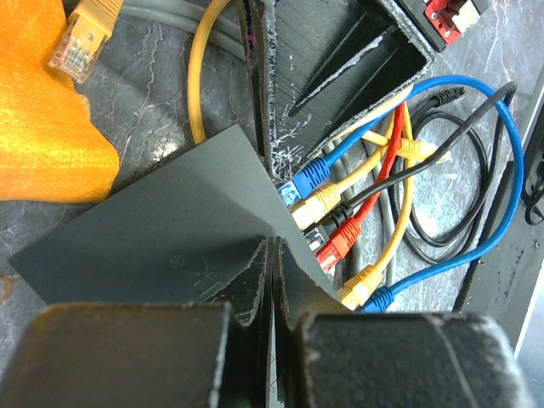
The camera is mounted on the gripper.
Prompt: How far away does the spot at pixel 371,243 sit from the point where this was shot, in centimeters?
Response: 23.7 centimeters

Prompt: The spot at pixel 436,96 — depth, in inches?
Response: 10.2 inches

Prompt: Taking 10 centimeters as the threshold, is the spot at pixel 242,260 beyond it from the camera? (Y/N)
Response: Y

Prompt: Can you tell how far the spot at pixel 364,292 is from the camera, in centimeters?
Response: 19.1 centimeters

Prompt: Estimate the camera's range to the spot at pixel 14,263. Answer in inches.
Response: 4.5 inches

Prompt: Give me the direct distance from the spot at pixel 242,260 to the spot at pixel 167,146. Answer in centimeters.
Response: 6.7 centimeters

